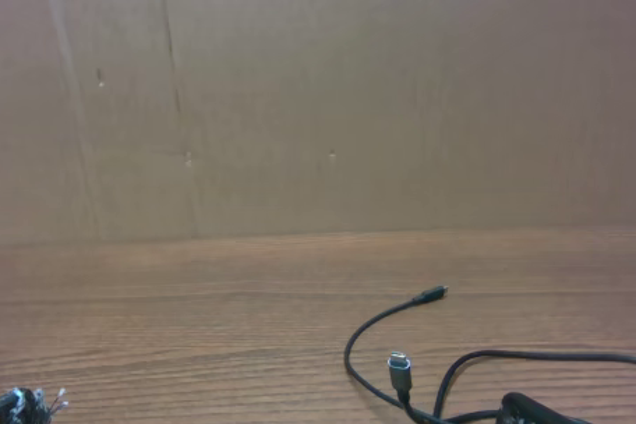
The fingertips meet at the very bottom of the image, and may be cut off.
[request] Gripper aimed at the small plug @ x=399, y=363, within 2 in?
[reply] No.
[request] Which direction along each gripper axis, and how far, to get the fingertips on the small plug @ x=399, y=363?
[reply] 2.6 in right / 3.5 in down / 5.1 in forward.
